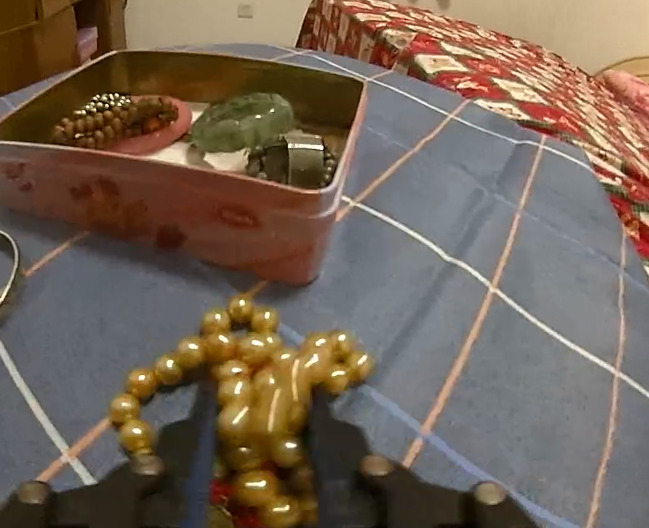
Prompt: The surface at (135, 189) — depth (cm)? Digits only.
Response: 14.2

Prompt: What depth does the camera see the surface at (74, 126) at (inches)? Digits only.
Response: 7.1

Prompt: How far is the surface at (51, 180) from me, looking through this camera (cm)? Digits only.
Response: 14.5

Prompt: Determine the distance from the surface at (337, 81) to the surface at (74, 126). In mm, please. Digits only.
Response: 170

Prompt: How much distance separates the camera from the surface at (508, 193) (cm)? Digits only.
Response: 25.4

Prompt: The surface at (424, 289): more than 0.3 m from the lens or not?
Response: No

